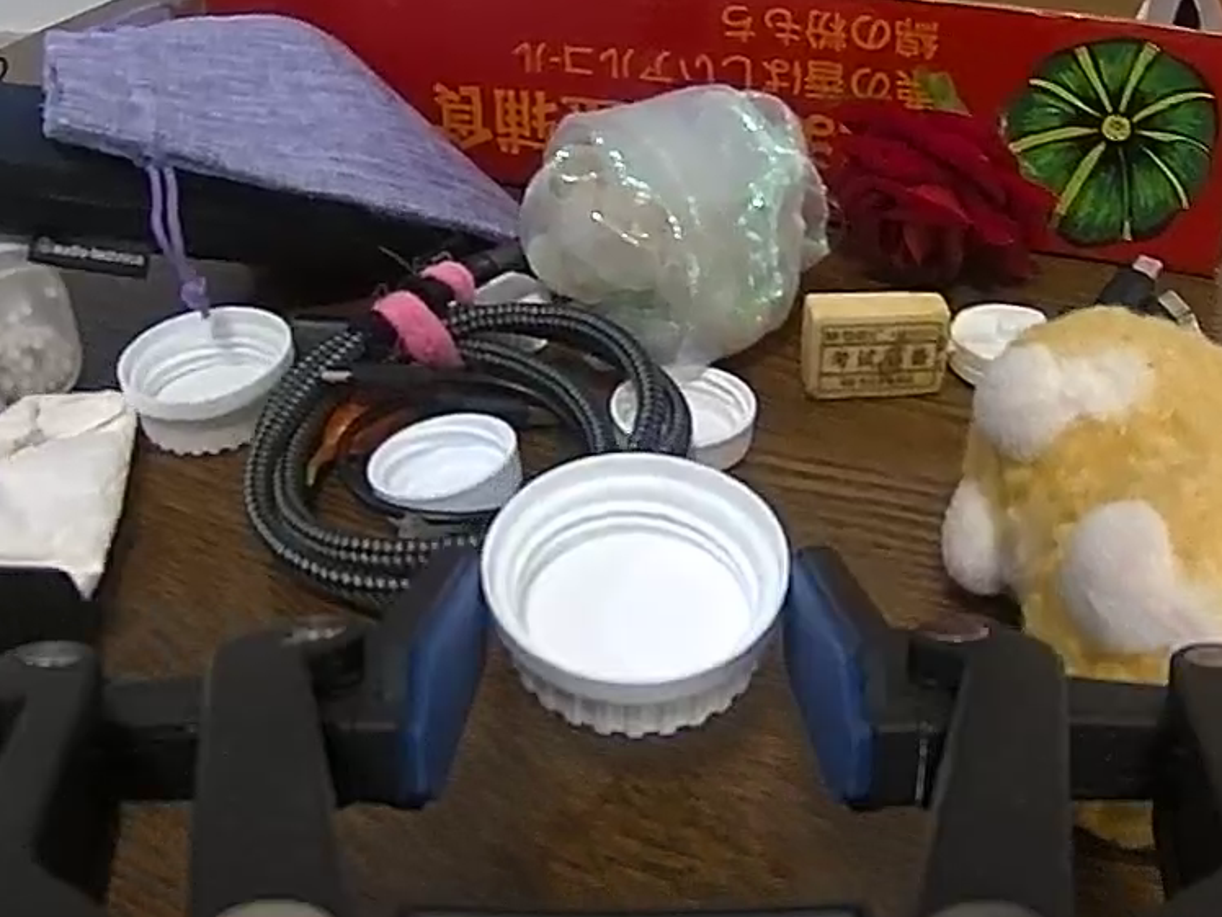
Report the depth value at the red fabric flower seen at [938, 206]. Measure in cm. about 28.6 cm
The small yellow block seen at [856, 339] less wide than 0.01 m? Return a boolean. false
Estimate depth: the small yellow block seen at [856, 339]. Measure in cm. about 26.1 cm
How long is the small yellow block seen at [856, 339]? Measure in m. about 0.033 m
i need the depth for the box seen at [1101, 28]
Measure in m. about 0.290 m
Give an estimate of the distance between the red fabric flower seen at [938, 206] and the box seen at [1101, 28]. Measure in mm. about 66 mm
